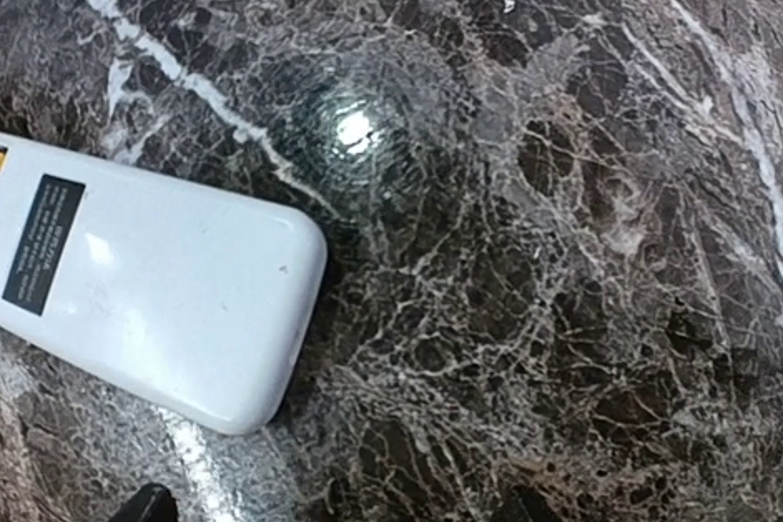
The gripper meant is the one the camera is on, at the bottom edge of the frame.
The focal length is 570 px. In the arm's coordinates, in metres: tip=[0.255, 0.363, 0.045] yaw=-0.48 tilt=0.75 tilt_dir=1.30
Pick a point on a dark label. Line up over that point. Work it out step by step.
Dark label: at (57, 200)
Spot straight below the gripper: (364, 486)
Error right in the picture ≈ -0.079 m
Error up in the picture ≈ 0.070 m
Picture right, in the arm's axes = (cos(yaw), sin(yaw)) = (cos(-0.48), sin(-0.48)) = (0.887, -0.462)
Picture up, in the arm's axes = (-sin(yaw), cos(yaw)) = (0.462, 0.887)
Move = error right × picture right + error up × picture up = -0.079 × (0.887, -0.462) + 0.070 × (0.462, 0.887) = (-0.038, 0.099) m
Target = tip + move = (0.255, 0.363) + (-0.038, 0.099) = (0.217, 0.462) m
Length of the move = √((-0.038)² + 0.099²) = 0.106 m
Already lined up (within 0.02 m)? 0.106 ≥ 0.02, so no
